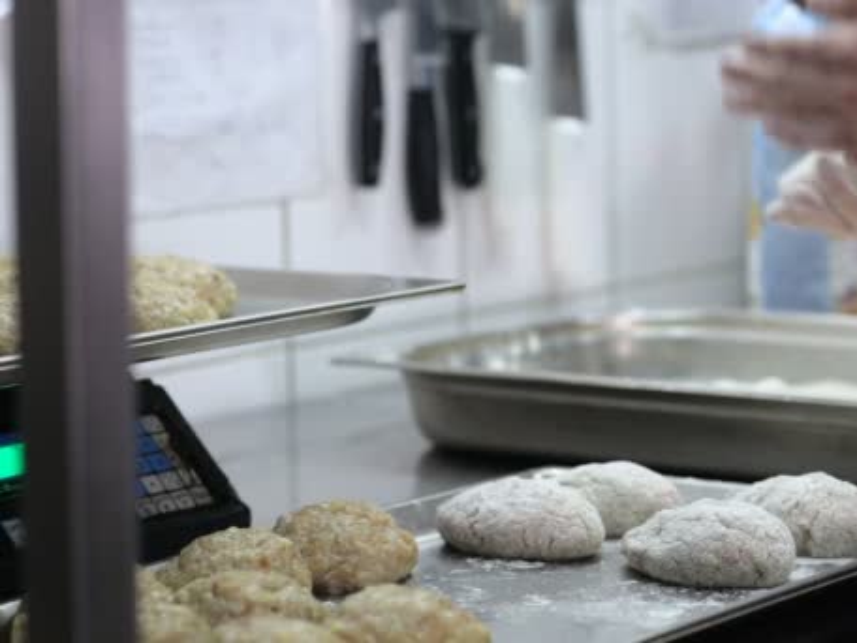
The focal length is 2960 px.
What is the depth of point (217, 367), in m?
2.122
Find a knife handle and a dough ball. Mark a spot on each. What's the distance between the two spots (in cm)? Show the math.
Knife handle: at (463, 109), depth ≈ 231.3 cm
Dough ball: at (713, 546), depth ≈ 149.6 cm
Difference across the image ≈ 31.9 cm
Depth difference = 231.3 - 149.6 = 81.7 cm
Straight-line distance = √(difference across the image² + depth difference²) = √(31.9² + 81.7²) = 87.7 cm
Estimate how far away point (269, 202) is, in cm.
215.1
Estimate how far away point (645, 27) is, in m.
2.576
